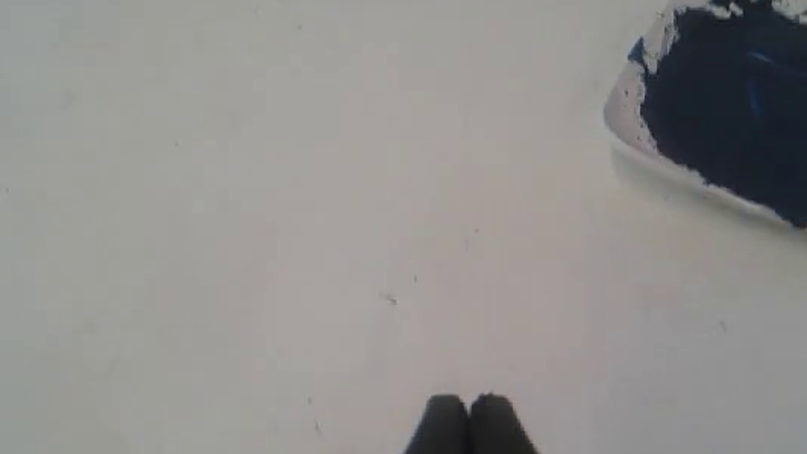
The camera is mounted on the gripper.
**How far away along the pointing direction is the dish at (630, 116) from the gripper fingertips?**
about 29.9 centimeters

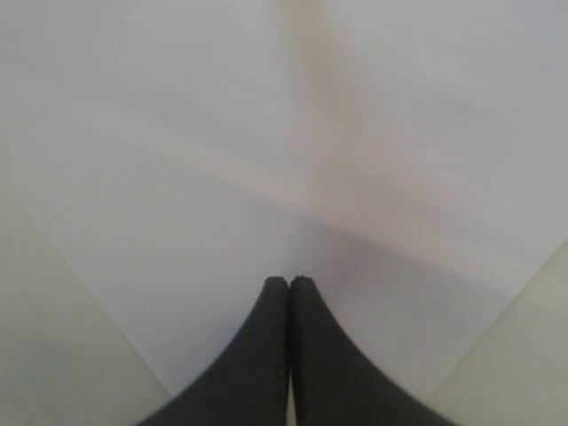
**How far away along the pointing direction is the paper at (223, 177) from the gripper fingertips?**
about 3.5 centimeters

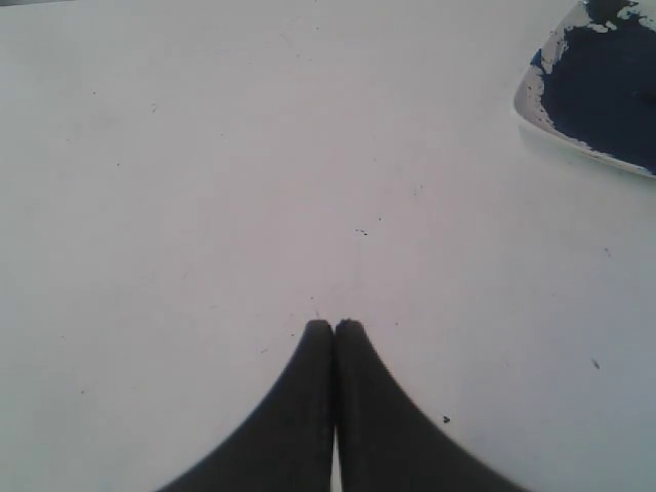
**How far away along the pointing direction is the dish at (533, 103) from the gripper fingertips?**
about 28.5 centimeters

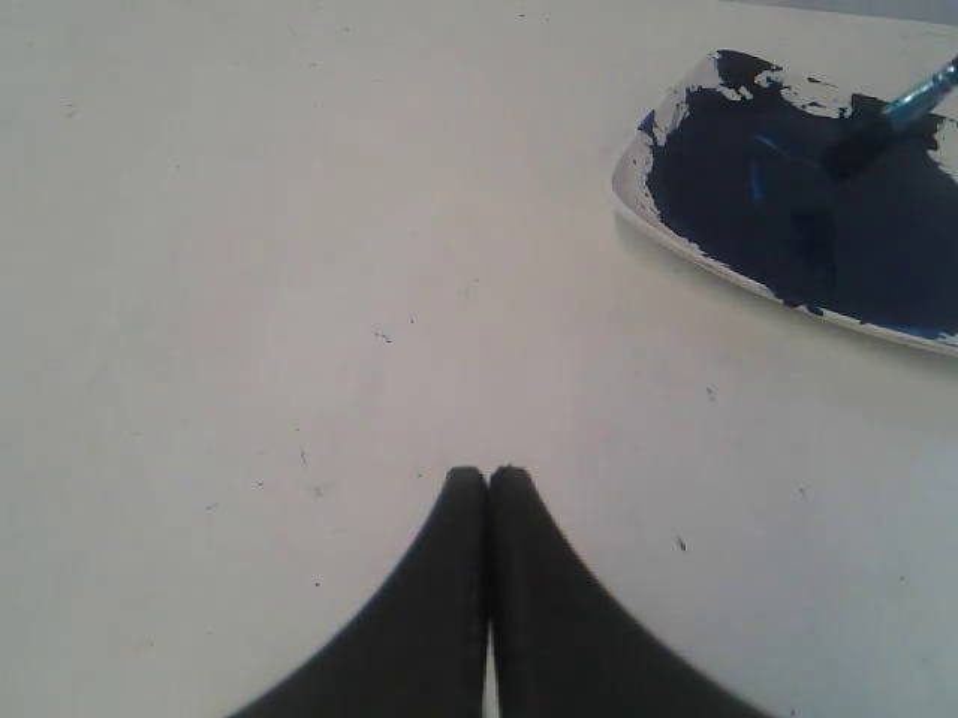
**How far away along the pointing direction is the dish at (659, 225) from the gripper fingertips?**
about 26.9 centimeters

